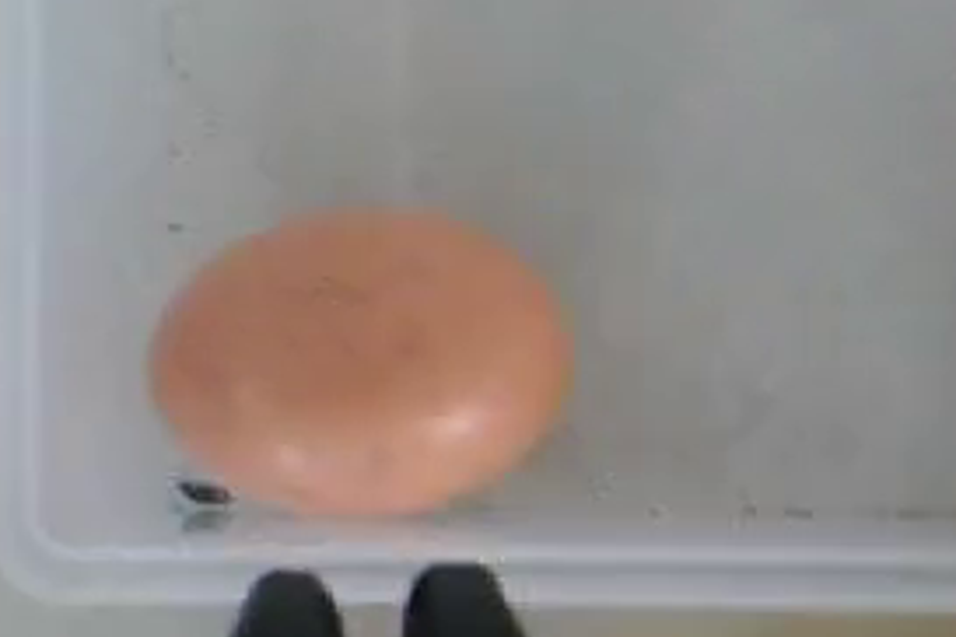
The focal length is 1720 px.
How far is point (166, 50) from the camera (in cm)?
27.7
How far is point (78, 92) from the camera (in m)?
0.279
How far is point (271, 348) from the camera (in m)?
0.217
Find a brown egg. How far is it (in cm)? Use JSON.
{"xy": [365, 358], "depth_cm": 21.4}
